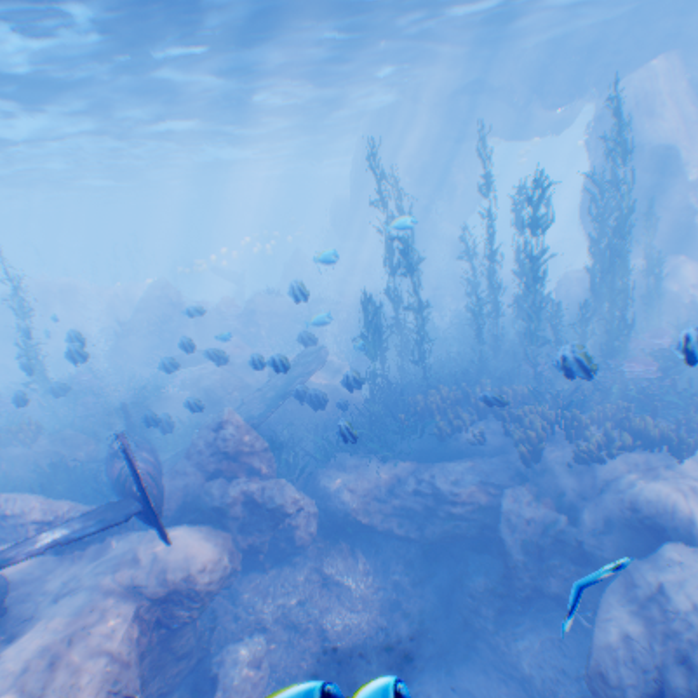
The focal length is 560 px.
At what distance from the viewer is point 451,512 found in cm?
1272

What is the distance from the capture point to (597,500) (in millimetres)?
11418

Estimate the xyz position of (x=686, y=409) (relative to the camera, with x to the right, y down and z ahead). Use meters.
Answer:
(8.33, 1.57, 13.62)

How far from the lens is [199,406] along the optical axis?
44.0 ft

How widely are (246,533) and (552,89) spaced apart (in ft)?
80.0

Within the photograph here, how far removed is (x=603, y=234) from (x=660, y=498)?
401 inches

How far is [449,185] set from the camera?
3620 cm

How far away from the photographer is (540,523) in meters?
11.6

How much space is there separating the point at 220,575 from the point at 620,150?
1458 cm

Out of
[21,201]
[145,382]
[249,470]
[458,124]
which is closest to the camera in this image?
[249,470]

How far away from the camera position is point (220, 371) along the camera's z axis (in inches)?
789

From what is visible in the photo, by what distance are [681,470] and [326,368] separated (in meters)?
11.9

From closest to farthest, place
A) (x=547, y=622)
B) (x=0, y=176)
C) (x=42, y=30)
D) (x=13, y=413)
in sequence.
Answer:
(x=547, y=622) → (x=42, y=30) → (x=13, y=413) → (x=0, y=176)

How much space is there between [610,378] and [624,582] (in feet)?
24.9

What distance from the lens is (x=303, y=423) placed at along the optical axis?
18107 millimetres

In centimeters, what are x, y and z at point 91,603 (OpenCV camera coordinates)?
(-428, 426, 890)

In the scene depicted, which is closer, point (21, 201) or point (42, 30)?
point (42, 30)

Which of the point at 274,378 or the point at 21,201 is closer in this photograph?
the point at 274,378

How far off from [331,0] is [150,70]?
321 inches

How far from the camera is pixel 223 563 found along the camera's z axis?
10.4 metres

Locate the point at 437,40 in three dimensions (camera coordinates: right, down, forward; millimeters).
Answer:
(3618, -12334, 23929)

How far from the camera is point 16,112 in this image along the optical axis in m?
25.4
